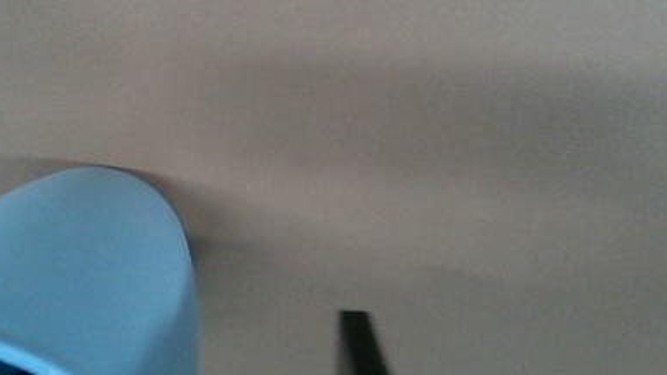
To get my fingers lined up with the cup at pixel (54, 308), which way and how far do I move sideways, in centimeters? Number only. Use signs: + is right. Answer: -2.5
